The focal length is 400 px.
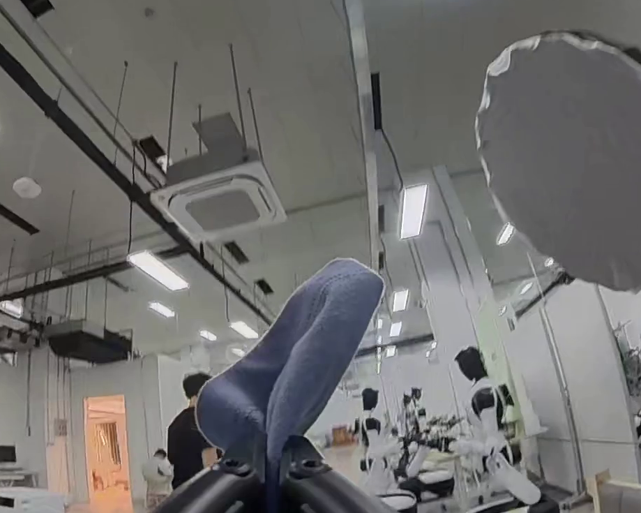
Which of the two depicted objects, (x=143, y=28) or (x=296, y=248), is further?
(x=296, y=248)

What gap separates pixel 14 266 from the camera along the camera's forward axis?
22.869 ft

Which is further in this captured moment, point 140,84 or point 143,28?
point 140,84

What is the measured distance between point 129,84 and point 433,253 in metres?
5.533

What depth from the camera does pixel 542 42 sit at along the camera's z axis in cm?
86.2

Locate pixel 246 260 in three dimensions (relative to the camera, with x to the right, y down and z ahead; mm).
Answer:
(-1670, 91, 8875)

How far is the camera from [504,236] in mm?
8610

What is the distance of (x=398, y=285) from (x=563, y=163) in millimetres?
7294

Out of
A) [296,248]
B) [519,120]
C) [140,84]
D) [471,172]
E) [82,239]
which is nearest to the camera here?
[519,120]

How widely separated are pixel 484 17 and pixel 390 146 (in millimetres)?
2537

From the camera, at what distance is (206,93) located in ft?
15.860

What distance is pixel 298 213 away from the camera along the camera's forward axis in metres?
7.775

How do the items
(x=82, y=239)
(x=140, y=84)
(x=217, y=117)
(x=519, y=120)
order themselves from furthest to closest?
1. (x=82, y=239)
2. (x=217, y=117)
3. (x=140, y=84)
4. (x=519, y=120)

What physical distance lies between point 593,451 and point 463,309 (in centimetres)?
395.9

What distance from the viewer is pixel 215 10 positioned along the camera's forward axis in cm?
376.9

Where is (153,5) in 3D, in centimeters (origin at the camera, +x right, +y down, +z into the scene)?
(-169.9, -274.8, 347.8)

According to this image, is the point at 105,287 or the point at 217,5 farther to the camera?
the point at 105,287

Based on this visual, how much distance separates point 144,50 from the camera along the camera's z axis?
3976mm

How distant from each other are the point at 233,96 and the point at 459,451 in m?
4.814

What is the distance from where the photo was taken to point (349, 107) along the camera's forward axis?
18.278 feet

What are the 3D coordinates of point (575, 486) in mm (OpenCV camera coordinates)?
(2410, 2022, 2778)

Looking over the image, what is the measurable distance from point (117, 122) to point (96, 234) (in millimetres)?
2914

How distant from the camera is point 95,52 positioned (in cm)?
376.6
